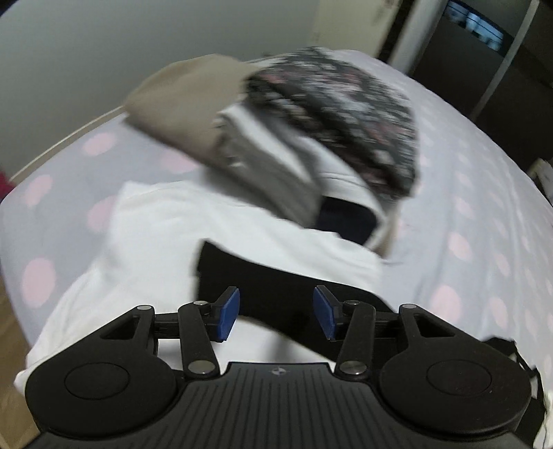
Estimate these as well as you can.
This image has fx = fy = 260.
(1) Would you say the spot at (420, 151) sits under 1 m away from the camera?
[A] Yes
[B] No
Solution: A
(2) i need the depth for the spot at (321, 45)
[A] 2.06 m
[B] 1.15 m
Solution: A
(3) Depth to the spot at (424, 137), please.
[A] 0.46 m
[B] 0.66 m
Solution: B
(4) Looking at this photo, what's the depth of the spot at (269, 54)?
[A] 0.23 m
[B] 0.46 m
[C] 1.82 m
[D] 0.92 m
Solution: C
